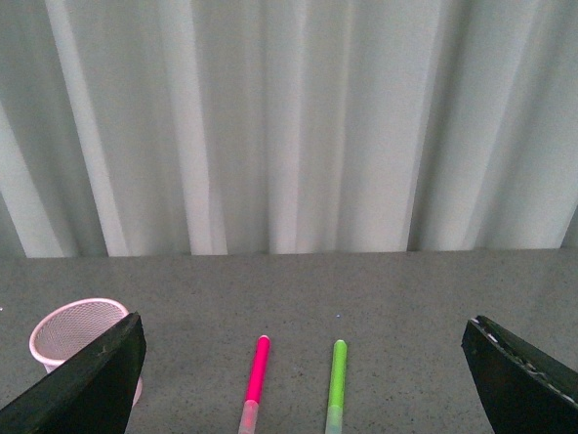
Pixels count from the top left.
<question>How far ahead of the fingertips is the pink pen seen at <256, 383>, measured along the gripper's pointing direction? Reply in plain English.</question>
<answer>To be level with the pink pen seen at <256, 383>, the gripper must still advance 8.3 in.</answer>
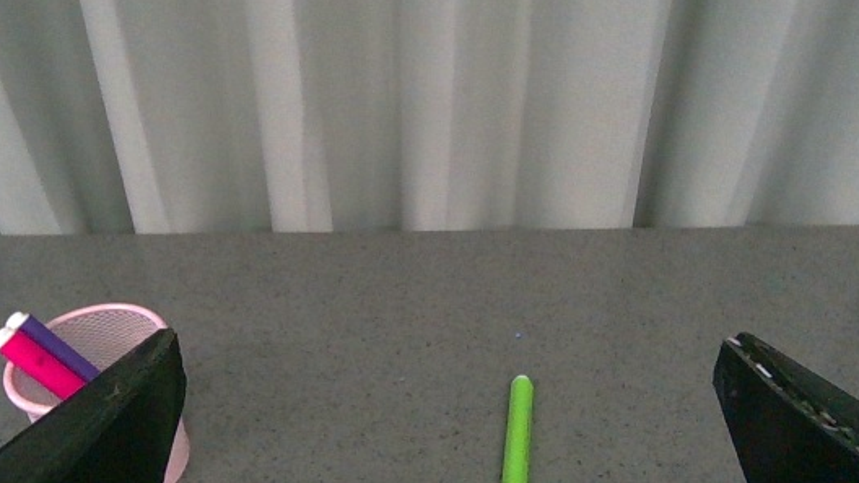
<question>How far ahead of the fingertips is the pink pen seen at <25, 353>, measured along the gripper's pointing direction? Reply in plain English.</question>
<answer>To be level with the pink pen seen at <25, 353>, the gripper must still advance 7.6 in.</answer>
